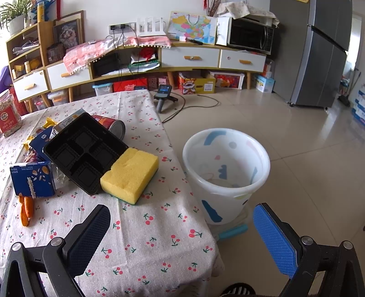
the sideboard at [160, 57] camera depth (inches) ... 44
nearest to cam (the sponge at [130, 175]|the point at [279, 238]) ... point at [279, 238]
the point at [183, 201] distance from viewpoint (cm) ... 25
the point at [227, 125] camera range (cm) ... 101
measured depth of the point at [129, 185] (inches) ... 9
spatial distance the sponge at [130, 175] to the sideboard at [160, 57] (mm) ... 1207
